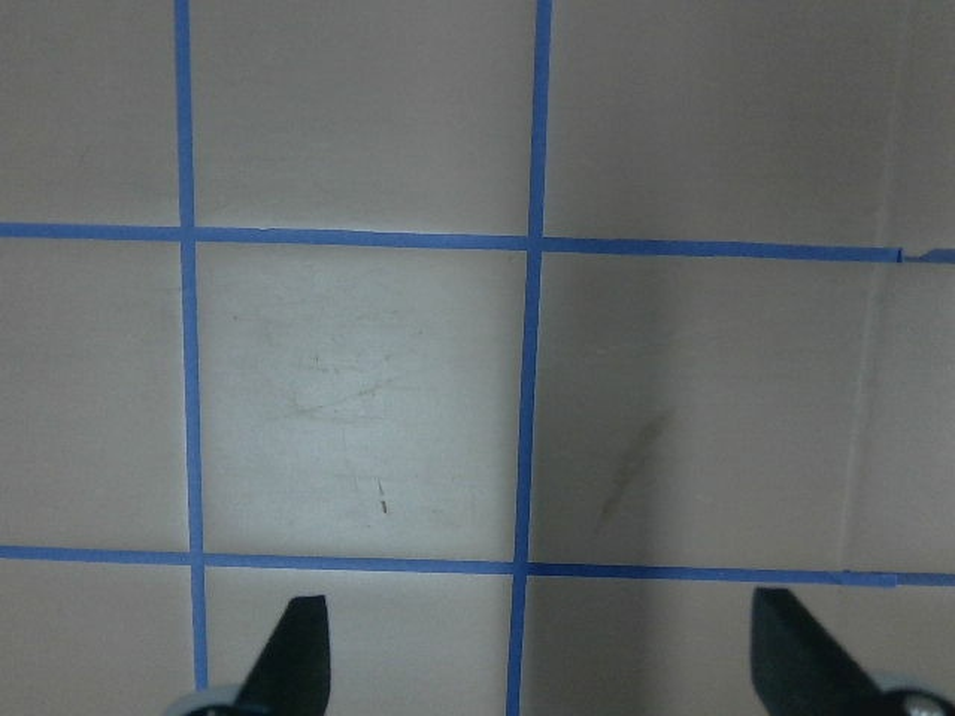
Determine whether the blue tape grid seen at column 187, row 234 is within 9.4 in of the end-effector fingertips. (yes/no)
No.
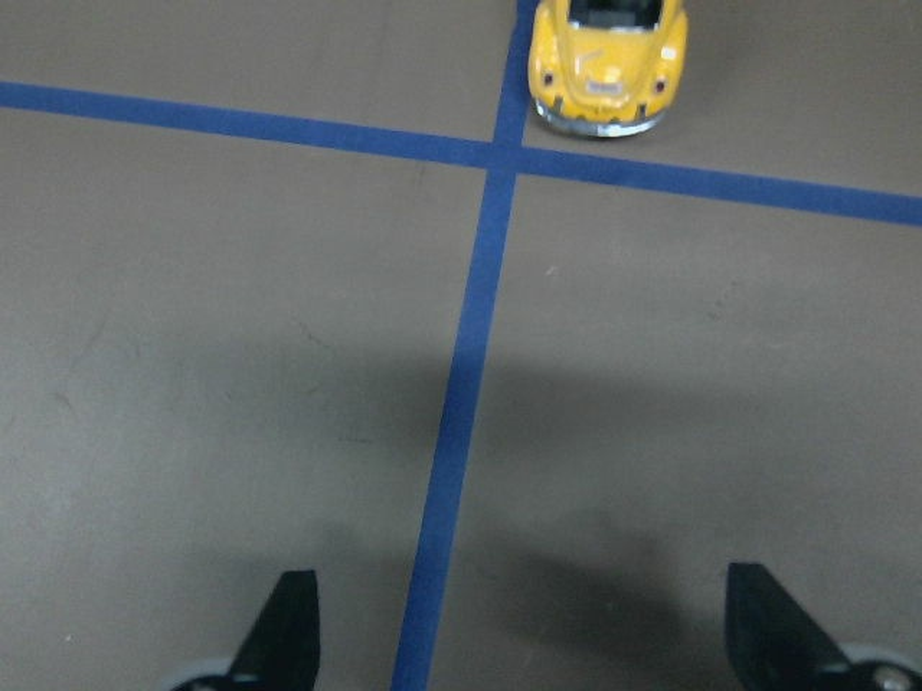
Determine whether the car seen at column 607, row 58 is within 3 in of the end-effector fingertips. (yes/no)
No.
